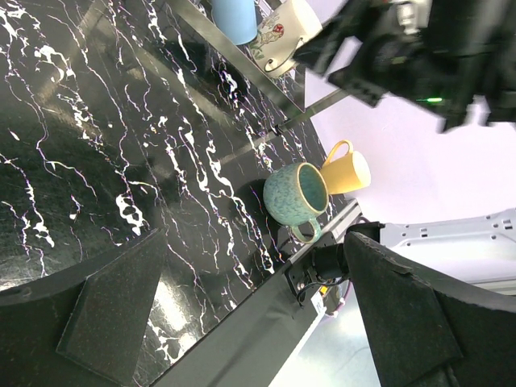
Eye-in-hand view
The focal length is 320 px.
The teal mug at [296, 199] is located 36.7 cm from the end effector's fingertips.
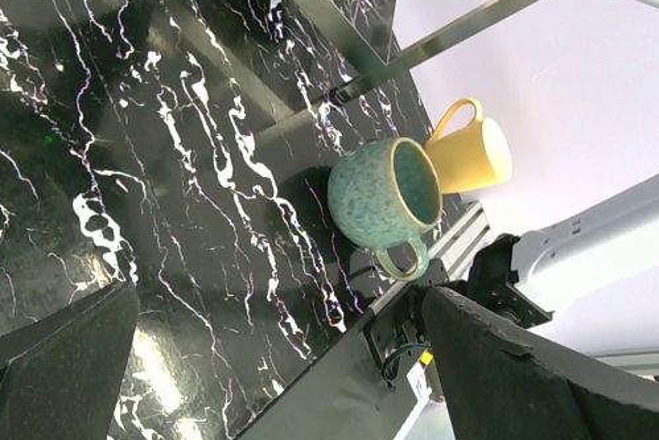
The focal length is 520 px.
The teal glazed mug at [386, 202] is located 33.8 cm from the end effector's fingertips.
